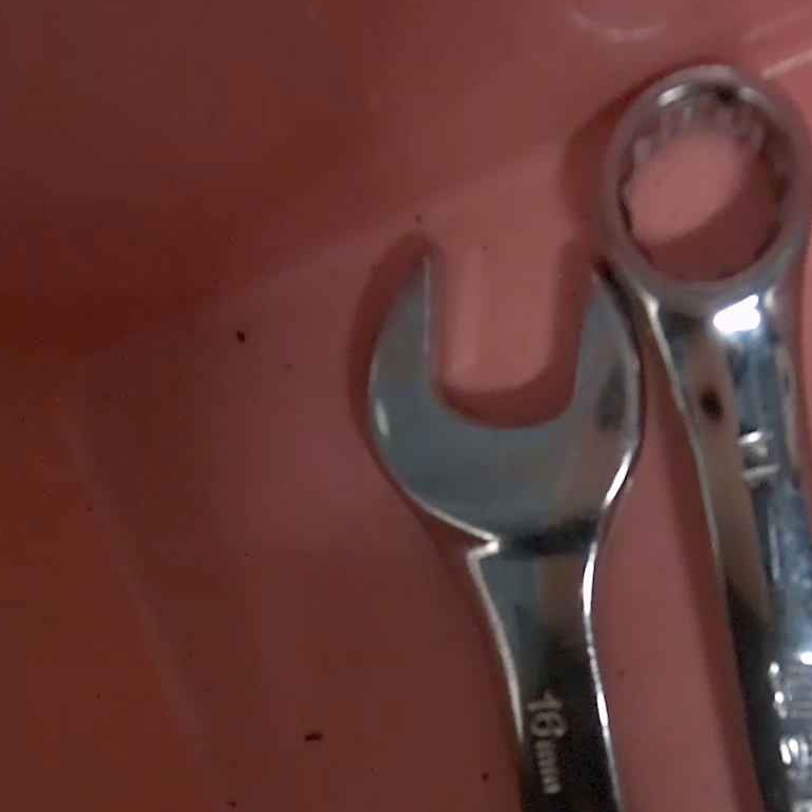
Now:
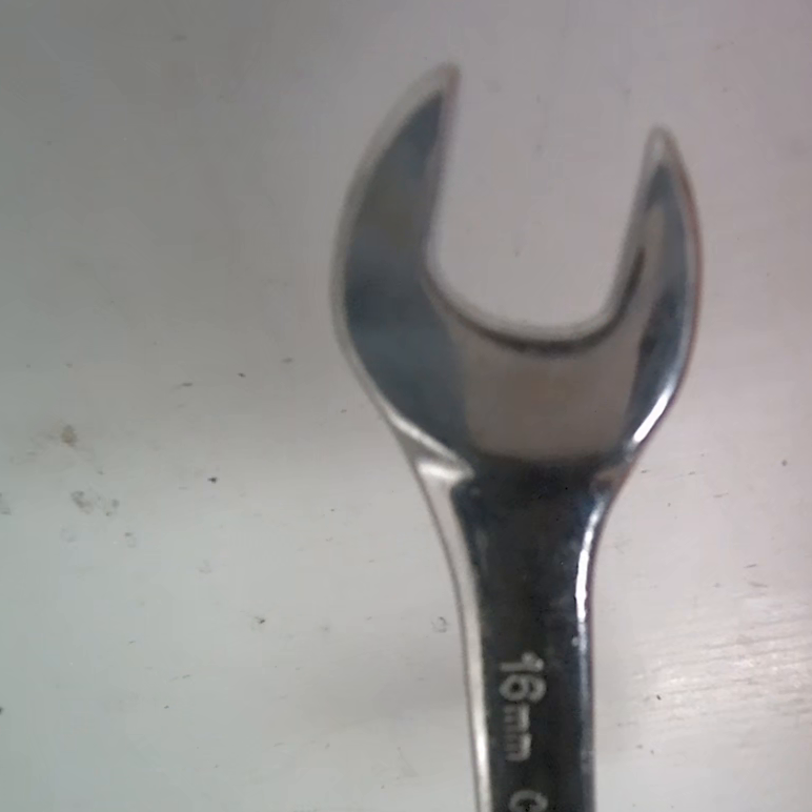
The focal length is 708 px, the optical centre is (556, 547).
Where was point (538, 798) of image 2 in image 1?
moved
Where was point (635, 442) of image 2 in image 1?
moved
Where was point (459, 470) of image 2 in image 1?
moved
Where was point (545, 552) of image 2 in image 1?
moved
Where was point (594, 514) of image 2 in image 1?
moved
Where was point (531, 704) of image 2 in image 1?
moved
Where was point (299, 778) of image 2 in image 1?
out of view
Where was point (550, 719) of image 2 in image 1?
moved
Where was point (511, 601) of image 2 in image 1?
moved
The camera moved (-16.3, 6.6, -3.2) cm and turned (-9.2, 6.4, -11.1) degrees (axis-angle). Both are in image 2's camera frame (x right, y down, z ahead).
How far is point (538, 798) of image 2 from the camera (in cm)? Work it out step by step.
Match in image 1: it moved, so can't triangulate
Depth ~ 8.1 cm
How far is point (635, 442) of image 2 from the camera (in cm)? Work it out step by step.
Match in image 1: it moved, so can't triangulate
Depth ~ 8.2 cm
